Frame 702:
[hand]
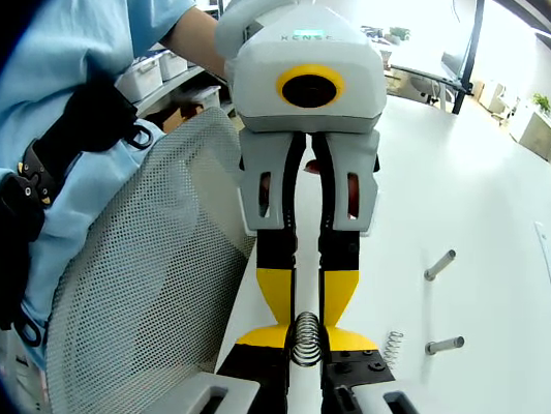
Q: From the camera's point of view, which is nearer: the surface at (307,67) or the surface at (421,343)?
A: the surface at (307,67)
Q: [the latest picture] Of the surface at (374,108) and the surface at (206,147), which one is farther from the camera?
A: the surface at (206,147)
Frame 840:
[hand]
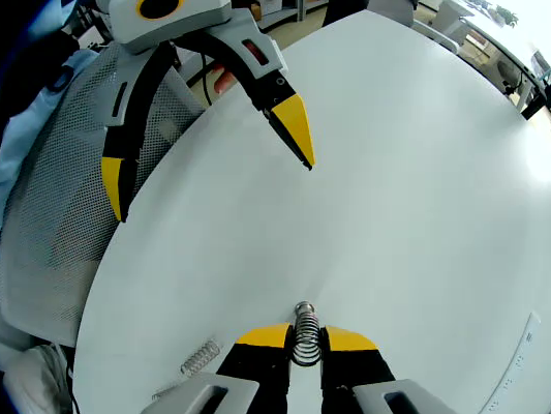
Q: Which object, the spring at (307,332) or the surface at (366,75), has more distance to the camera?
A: the surface at (366,75)
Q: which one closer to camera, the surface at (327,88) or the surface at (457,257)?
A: the surface at (457,257)
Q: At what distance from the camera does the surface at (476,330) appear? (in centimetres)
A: 14.3 centimeters
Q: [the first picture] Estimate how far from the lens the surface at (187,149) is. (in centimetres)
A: 24.9 centimeters
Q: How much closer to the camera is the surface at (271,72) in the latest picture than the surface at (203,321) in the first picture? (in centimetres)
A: 11.6 centimeters
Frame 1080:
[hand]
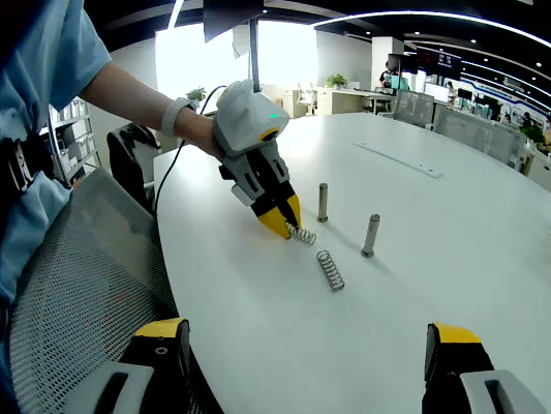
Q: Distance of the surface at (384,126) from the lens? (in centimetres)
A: 82.9 centimeters
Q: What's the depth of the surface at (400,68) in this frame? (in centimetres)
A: 275.6 centimeters
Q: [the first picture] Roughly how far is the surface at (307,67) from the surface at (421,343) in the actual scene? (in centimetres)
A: 27.0 centimeters
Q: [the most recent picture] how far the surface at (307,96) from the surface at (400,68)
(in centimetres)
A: 203.2 centimeters
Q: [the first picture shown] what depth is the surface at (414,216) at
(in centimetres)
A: 27.7 centimeters
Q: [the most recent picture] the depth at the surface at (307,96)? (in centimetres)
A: 421.9 centimeters
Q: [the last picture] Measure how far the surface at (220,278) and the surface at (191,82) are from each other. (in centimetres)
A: 434.2 centimeters
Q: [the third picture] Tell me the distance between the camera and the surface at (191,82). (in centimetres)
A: 347.1 centimeters
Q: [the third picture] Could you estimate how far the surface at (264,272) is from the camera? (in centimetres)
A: 25.1 centimeters
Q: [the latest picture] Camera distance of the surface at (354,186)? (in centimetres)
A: 40.1 centimeters
